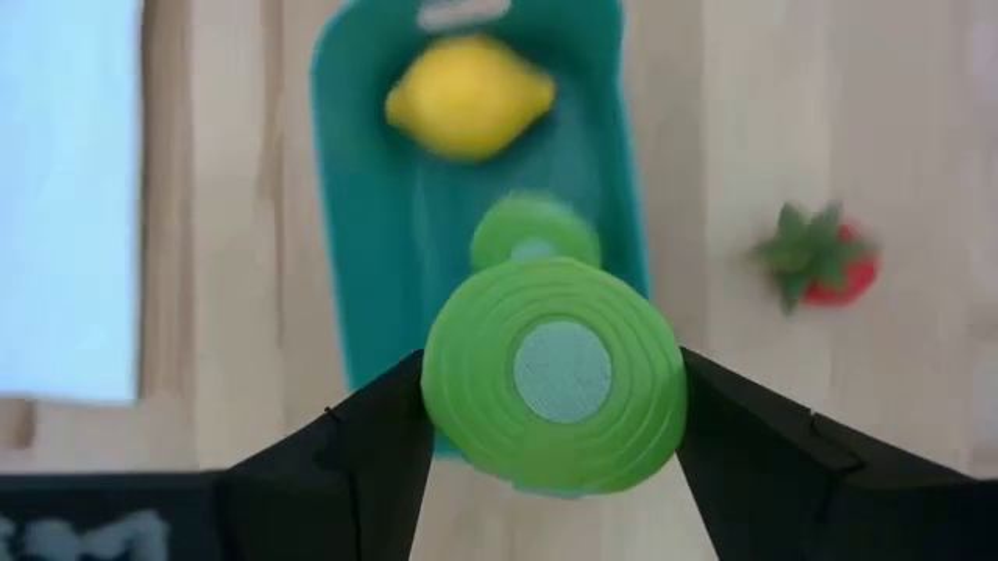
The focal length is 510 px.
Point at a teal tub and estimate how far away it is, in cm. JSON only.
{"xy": [467, 203], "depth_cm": 21.7}
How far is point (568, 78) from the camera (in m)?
0.21
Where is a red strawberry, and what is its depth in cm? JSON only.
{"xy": [819, 256], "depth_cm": 17.0}
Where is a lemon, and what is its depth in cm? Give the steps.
Pixel: (467, 95)
Opposite edges: (413, 59), (520, 135)
Size in pixels = √((520 − 413)² + (135 − 59)²) = 131 px
Actual size ≈ 4.7 cm
Depth = focal length × actual size ÷ size in pixels = 510 × 4.7 ÷ 131 = 18.3 cm
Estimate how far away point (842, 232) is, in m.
0.17
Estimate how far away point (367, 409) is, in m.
0.07
